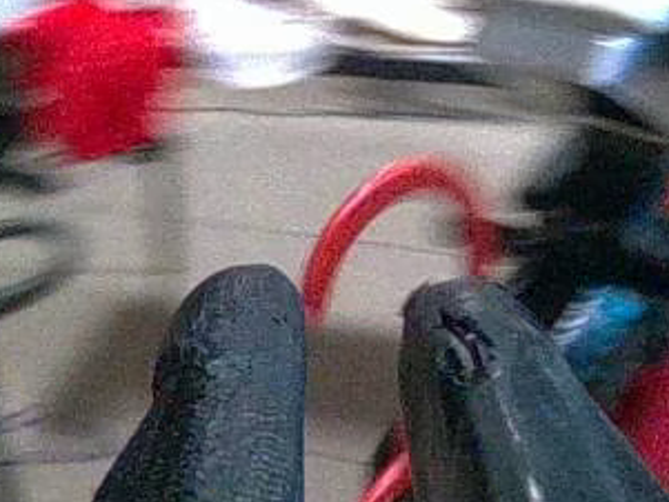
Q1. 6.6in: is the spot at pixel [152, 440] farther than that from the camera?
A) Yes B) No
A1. B)

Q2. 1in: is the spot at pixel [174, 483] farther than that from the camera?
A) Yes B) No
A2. A)

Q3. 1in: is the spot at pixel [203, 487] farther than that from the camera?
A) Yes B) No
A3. A)

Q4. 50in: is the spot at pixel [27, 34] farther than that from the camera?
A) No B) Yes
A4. A)

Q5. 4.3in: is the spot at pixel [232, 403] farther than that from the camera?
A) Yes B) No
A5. B)

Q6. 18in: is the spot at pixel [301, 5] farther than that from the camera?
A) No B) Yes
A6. B)

